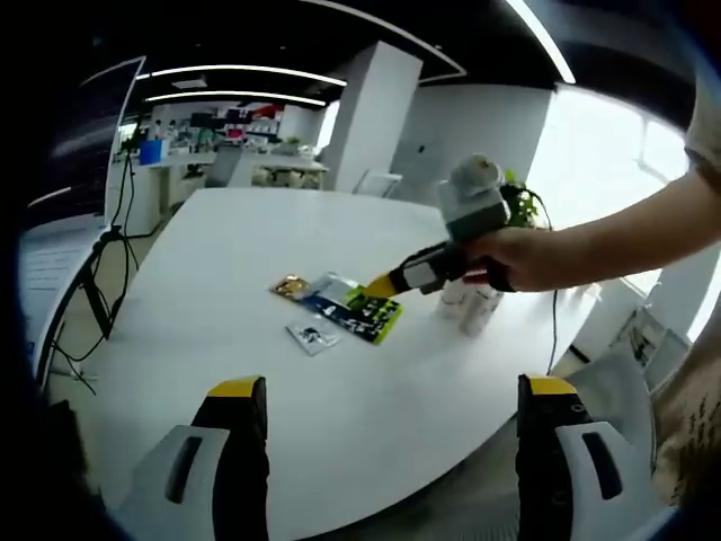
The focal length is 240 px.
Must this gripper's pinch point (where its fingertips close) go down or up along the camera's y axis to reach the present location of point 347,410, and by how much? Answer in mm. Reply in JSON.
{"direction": "down", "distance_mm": 92}

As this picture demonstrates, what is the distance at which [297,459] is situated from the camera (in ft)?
0.523

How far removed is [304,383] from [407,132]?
12.707 ft

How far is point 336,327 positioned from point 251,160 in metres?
2.296

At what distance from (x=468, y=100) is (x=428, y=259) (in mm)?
3350

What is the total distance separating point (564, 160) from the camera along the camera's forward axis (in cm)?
169.7

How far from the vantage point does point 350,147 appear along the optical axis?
2478mm

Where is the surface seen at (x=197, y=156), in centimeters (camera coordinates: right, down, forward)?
(-216.8, -139.6, 184.7)

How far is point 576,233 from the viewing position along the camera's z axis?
15.6cm

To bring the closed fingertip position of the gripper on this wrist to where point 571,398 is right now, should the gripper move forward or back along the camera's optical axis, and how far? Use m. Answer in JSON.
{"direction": "back", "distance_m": 0.059}

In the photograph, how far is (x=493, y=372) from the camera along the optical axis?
32.5 centimetres

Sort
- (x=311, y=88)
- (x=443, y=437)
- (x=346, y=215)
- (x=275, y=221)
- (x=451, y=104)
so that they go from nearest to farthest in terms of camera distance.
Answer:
(x=443, y=437), (x=275, y=221), (x=346, y=215), (x=451, y=104), (x=311, y=88)

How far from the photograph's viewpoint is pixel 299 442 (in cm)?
17.5

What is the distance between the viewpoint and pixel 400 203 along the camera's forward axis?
52.84 inches

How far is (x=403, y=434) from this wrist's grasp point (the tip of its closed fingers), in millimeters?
147

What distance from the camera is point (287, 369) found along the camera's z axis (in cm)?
24.7

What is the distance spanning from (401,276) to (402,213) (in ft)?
2.968

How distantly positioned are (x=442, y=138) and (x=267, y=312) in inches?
130.19

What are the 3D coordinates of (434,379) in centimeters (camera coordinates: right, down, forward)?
(6.6, 13.6, 29.3)

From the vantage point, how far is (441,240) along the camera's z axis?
2.871ft

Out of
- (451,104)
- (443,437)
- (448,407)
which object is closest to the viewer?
(443,437)

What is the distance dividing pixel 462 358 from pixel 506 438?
146 millimetres

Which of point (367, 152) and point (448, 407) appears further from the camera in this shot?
point (367, 152)

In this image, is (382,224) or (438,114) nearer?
(382,224)

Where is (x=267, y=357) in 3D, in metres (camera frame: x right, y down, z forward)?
(-0.141, 0.097, 0.251)

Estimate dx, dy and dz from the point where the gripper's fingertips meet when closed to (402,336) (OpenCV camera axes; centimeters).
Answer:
(3.0, 4.0, 23.2)

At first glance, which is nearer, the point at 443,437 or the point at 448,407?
the point at 443,437
